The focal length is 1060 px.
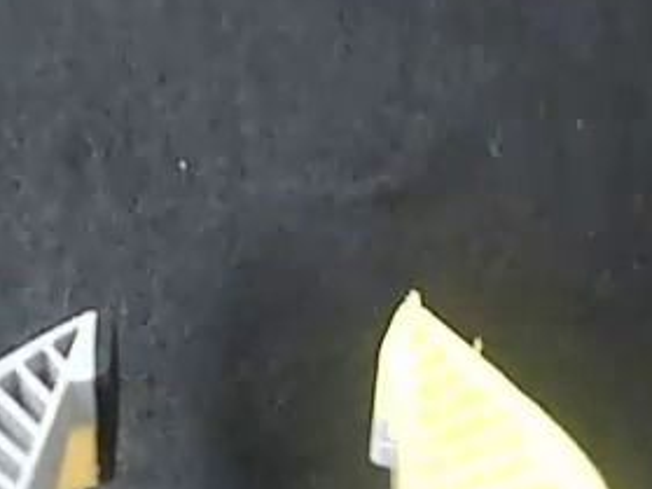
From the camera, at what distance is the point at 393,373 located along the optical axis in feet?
0.385

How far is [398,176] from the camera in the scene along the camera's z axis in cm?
14.5

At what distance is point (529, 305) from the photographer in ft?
0.468

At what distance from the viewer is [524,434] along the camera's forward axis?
0.345ft

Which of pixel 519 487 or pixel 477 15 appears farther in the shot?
pixel 477 15

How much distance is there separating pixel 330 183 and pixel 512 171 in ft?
0.077

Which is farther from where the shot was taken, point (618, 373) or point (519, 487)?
point (618, 373)

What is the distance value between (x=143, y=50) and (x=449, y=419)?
2.75 inches

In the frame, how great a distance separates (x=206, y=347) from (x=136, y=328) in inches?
0.40

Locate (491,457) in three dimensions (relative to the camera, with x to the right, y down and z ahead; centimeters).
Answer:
(1.5, 1.9, 10.3)

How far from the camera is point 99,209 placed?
0.146m

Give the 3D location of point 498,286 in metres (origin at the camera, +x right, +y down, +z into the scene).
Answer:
(0.022, 0.005, 0.143)

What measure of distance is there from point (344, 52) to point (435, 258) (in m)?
0.030

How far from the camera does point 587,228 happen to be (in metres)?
0.143

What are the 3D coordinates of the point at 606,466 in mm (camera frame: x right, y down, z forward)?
(34, 27, 141)

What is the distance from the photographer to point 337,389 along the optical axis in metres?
0.143

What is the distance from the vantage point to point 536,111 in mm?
144

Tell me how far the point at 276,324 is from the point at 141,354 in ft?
0.062

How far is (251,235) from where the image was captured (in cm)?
14.5

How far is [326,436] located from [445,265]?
2.7cm

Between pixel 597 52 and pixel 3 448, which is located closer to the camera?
pixel 3 448
